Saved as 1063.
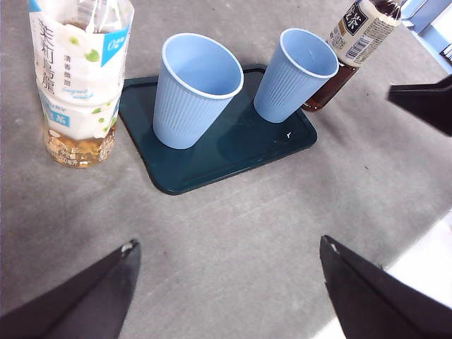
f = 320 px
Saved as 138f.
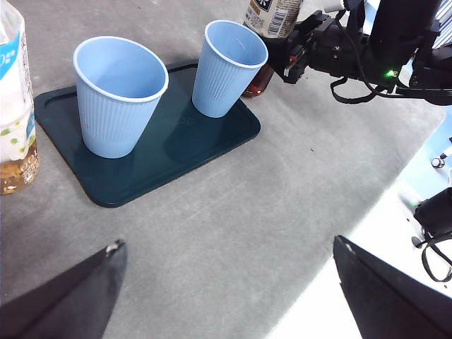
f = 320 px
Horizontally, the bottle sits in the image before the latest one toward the right.
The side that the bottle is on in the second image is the left.
